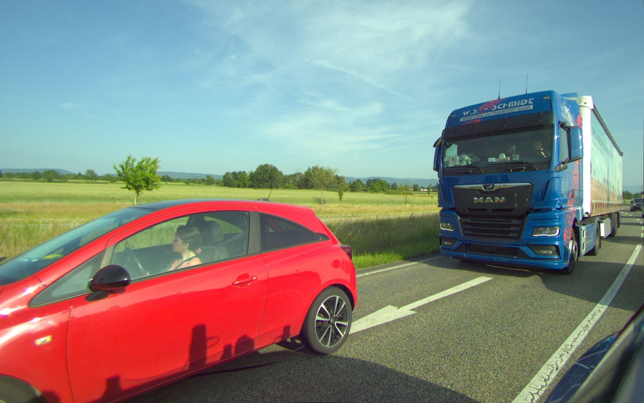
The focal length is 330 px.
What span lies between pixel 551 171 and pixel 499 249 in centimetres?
172

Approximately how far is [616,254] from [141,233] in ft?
39.1

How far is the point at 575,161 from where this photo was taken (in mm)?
7033

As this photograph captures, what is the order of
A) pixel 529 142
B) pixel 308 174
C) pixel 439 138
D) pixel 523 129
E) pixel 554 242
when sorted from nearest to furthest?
pixel 554 242, pixel 523 129, pixel 439 138, pixel 529 142, pixel 308 174

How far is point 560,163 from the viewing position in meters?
6.13

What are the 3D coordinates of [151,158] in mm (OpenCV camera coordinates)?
(-12649, -2855, 25272)

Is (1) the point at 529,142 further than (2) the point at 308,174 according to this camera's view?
No

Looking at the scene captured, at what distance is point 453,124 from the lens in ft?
25.7

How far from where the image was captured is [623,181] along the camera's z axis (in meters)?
15.7

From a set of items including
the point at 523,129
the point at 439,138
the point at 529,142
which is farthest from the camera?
the point at 529,142

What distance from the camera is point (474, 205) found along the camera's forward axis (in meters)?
7.14

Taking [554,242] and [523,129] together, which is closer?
[554,242]

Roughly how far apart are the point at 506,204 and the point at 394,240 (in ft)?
18.3

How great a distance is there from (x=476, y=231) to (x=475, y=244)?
389 millimetres

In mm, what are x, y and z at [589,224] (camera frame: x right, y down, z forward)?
(6645, 621, 8135)

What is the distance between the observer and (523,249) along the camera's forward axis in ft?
21.3

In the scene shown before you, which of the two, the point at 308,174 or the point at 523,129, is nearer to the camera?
the point at 523,129

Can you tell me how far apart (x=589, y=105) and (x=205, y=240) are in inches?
368

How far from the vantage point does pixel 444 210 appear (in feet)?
25.4

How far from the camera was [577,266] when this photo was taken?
23.6 ft

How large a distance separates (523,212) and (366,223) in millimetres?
10668

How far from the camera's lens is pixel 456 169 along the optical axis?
7476 mm

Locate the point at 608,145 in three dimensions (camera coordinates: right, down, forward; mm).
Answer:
(9572, -1648, 10945)
